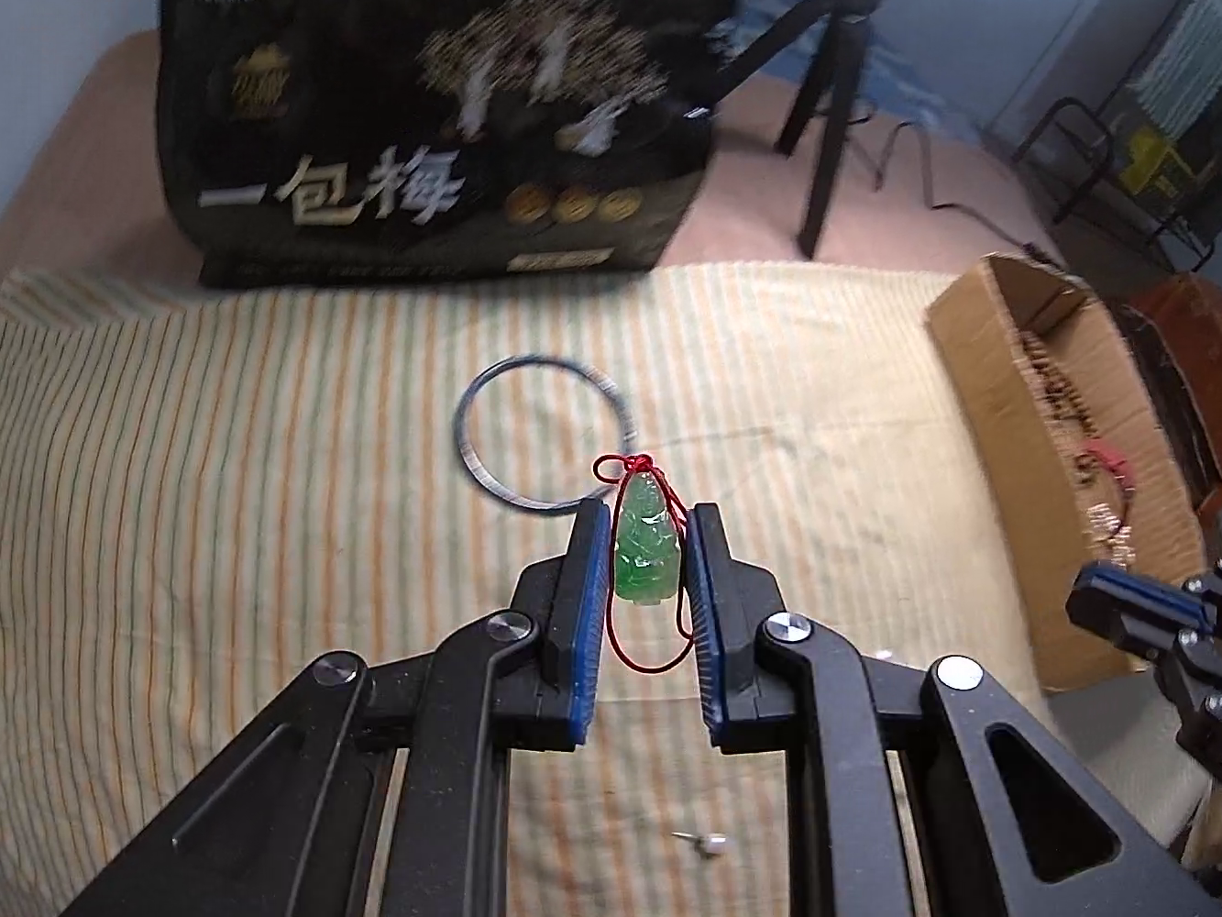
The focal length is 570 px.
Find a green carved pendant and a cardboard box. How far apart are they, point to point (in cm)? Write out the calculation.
Green carved pendant: at (649, 556), depth ≈ 12.2 cm
Cardboard box: at (974, 324), depth ≈ 28.8 cm
Difference across the image ≈ 20.4 cm
Depth difference = 28.8 - 12.2 = 16.6 cm
Distance = √(difference across the image² + depth difference²) = √(20.4² + 16.6²) = 26.3 cm
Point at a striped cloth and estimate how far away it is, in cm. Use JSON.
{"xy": [170, 498], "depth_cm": 15.4}
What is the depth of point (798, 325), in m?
0.30
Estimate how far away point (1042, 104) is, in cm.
164.0
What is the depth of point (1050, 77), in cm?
153.1
